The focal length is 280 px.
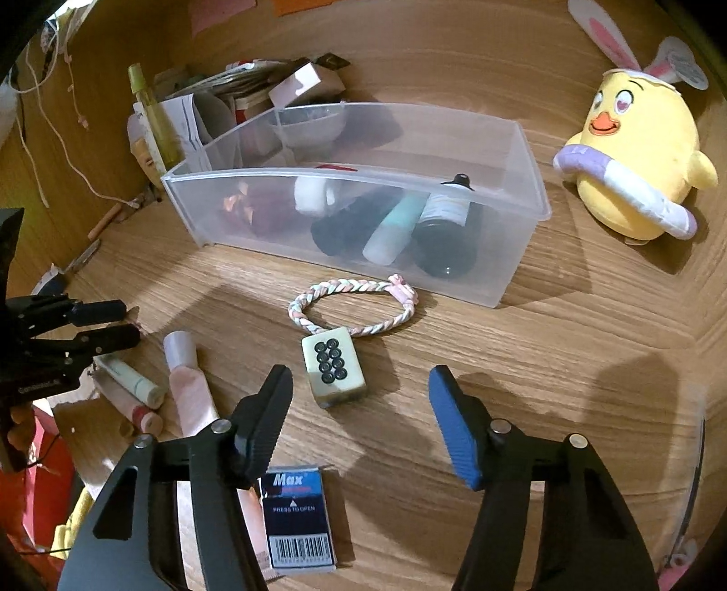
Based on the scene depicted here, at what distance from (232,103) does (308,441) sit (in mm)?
372

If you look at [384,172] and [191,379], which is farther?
[384,172]

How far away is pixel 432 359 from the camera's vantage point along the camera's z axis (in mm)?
142

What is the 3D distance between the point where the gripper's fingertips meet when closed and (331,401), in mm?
17

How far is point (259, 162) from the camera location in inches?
10.19

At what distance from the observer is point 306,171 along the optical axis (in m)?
0.129

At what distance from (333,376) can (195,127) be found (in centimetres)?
32.0

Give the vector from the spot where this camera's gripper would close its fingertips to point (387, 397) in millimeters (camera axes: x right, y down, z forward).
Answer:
(13, 10, 3)

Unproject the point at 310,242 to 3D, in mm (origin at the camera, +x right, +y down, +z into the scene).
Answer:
(-31, -38, 177)

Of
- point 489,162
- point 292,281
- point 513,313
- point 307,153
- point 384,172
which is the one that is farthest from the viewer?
point 307,153

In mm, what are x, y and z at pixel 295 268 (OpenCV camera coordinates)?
(-45, -24, 195)

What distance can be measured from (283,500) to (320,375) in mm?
61

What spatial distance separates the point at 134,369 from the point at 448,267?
0.731ft

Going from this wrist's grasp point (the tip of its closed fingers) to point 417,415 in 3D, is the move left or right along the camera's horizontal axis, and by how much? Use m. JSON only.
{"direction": "right", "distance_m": 0.027}

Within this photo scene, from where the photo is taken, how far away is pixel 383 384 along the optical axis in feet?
0.448

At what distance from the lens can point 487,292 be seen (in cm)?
14.8

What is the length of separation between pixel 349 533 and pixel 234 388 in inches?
3.85

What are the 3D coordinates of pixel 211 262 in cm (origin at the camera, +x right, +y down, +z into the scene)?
(-12.4, -3.3, 21.2)

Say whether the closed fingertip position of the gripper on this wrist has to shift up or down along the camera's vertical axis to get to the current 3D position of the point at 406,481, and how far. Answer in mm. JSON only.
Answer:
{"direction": "down", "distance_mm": 43}

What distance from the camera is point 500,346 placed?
141 mm

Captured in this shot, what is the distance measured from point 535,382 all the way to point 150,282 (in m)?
0.307

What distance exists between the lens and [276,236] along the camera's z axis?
0.185 m

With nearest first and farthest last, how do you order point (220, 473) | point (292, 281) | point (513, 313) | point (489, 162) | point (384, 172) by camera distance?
1. point (220, 473)
2. point (513, 313)
3. point (292, 281)
4. point (489, 162)
5. point (384, 172)

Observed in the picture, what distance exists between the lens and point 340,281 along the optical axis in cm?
17.6

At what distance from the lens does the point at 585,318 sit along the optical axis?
14.2 cm

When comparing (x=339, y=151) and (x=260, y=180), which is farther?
(x=339, y=151)

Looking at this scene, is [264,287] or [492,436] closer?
[492,436]
